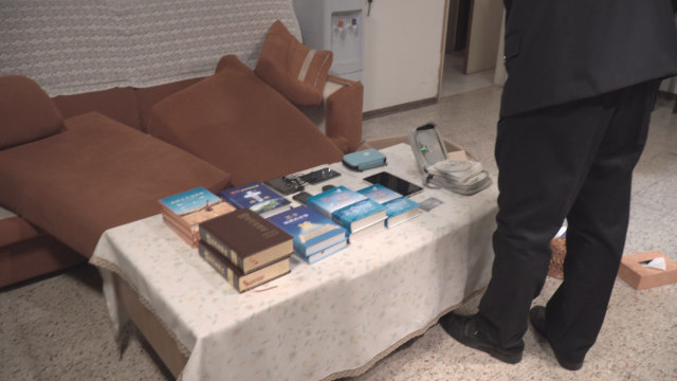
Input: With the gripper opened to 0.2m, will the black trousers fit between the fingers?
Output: No
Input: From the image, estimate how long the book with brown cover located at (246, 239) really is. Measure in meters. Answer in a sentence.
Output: I'd say 0.24m.
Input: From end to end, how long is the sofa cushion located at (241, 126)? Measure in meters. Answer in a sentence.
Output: I'd put the sofa cushion located at (241, 126) at 0.75m.
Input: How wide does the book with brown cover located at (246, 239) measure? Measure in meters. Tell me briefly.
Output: Somewhere near 0.14m.
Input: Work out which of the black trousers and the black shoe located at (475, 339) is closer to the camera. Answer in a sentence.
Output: That's the black trousers.
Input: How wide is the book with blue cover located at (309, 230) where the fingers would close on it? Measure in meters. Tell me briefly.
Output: roughly 0.12m
